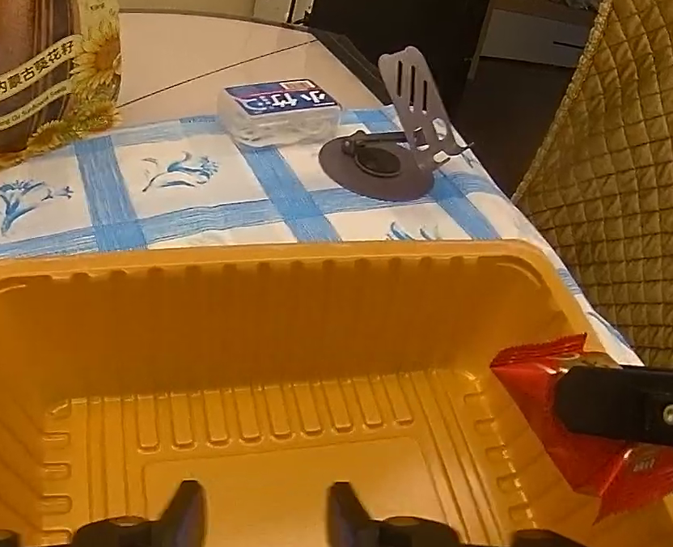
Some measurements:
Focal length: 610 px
Work out how far the surface at x=652, y=301 is from the surface at x=632, y=536.
=> Approx. 60.1 centimeters
The surface at x=652, y=301 or the surface at x=13, y=295: which one is nearer the camera?
=> The surface at x=13, y=295
distance from camera to the surface at x=497, y=166?
=> Approx. 220.6 centimeters
is the surface at x=243, y=265 closer than 40 centimeters to the camera
(Y/N)
=> Y
Which one is less deep in the scene, the surface at x=632, y=536 or the surface at x=624, y=154?
=> The surface at x=632, y=536
Would you say the surface at x=645, y=322 sits under 100 centimeters away from the camera? (Y/N)
=> Y
